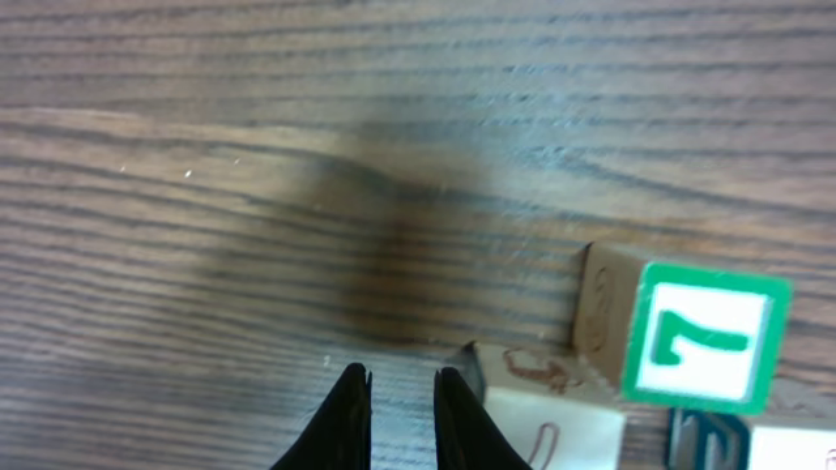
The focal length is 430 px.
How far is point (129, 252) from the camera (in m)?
0.119
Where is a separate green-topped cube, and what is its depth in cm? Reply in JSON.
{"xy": [681, 321], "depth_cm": 8.4}
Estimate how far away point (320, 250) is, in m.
0.117
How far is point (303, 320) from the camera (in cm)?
11.9
